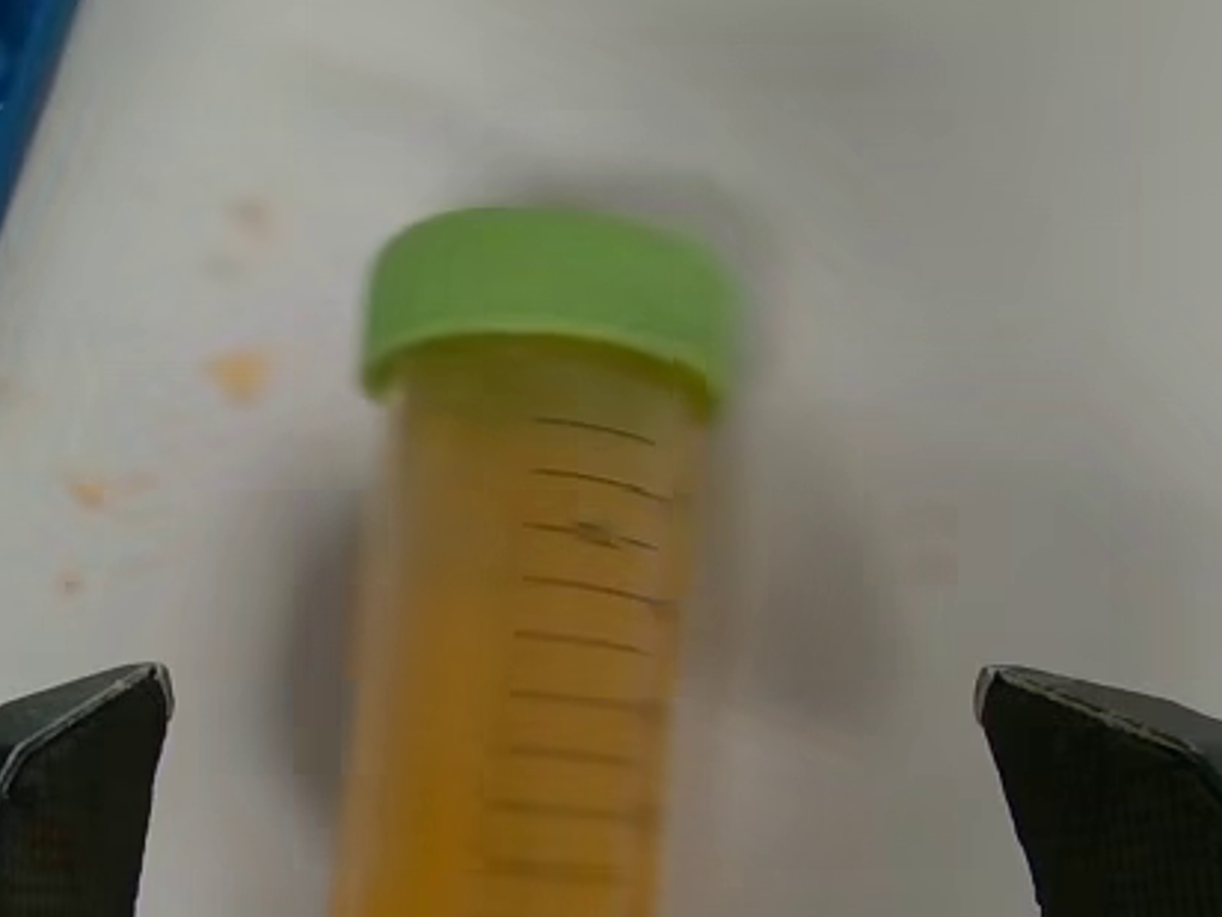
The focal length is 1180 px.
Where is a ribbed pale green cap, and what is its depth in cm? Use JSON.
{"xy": [565, 274], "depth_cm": 10.4}
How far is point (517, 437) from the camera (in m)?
0.11
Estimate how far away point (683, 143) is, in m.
0.13
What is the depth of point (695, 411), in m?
0.11
